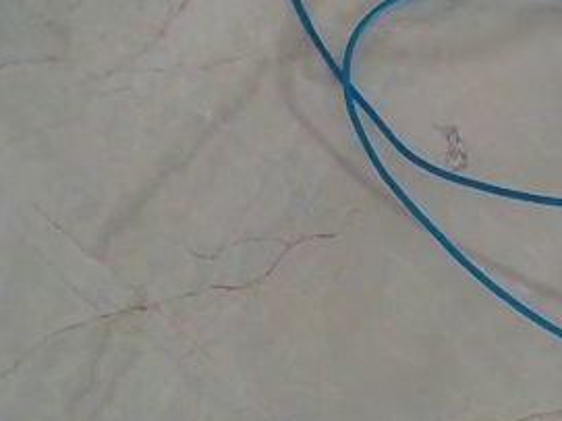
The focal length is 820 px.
distance from camera to the point at x=185, y=54:
21.0 cm.
range the point at x=185, y=54 to the point at x=426, y=52:
6.2 cm.
the point at x=426, y=52 depth estimate:
20.5 cm.
true distance the point at x=268, y=71 to the point at x=177, y=262:
5.4 cm.
distance camera to the point at x=177, y=262:
21.1 cm.
depth to the point at x=15, y=92:
21.3 cm.
the point at x=268, y=71 camera depth:
20.8 cm.
